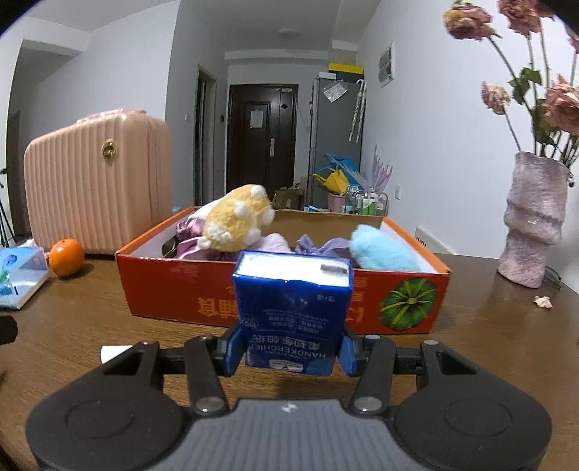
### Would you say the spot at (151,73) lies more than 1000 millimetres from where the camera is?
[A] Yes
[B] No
A

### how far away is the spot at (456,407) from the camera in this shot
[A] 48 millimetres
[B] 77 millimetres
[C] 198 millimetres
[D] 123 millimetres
A

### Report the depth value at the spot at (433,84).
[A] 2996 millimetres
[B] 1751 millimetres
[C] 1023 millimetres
C

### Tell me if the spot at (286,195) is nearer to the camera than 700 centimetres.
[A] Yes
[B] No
A

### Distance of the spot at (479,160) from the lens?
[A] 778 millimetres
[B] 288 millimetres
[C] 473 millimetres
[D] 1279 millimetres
A

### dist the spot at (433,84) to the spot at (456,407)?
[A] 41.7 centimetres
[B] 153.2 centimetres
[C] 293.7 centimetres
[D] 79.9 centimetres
B

